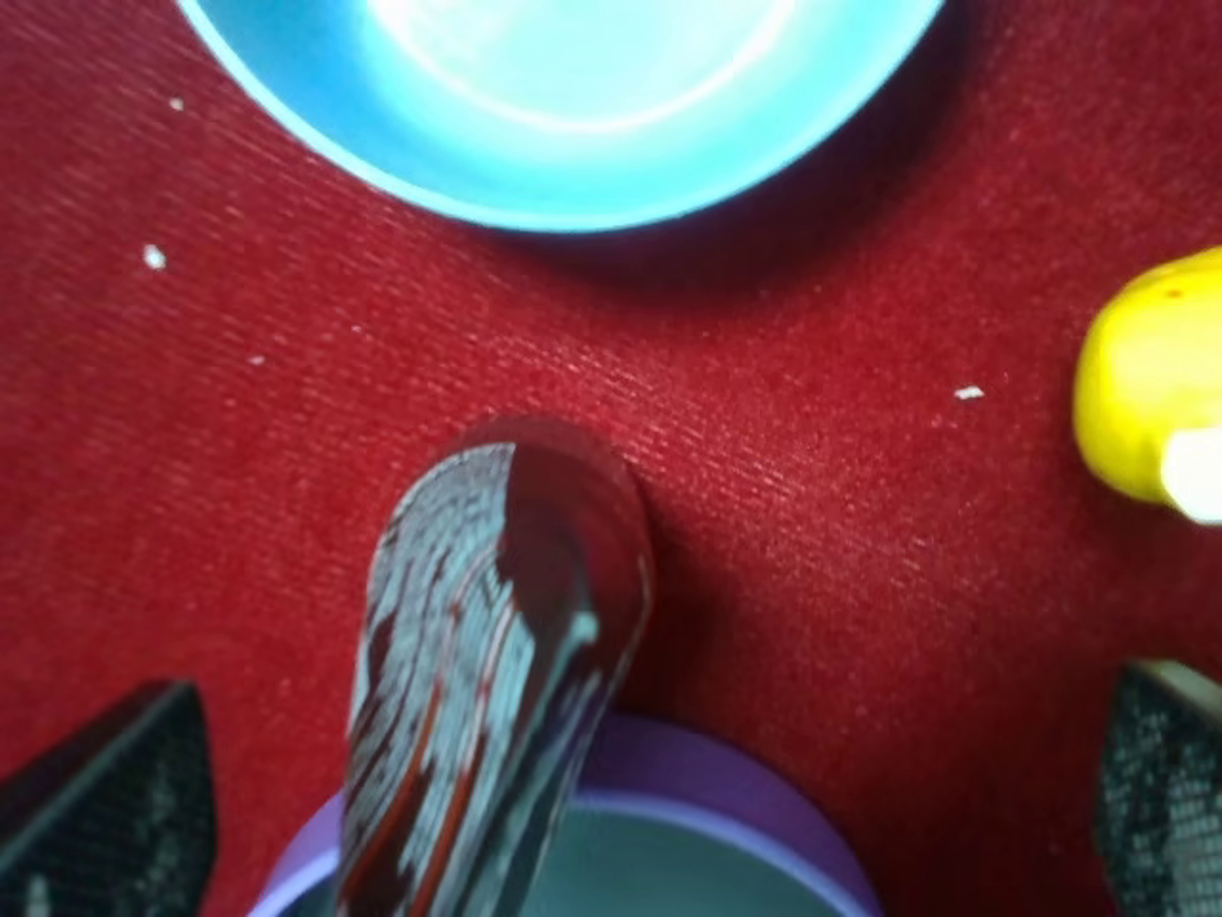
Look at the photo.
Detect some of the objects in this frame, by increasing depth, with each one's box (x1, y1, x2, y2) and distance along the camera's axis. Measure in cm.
1. dark brown glossy bottle: [340, 418, 653, 917], 11.7 cm
2. yellow plastic toy: [1075, 248, 1222, 523], 16.0 cm
3. blue plastic bowl: [179, 0, 939, 231], 20.6 cm
4. purple cup: [250, 714, 882, 917], 21.1 cm

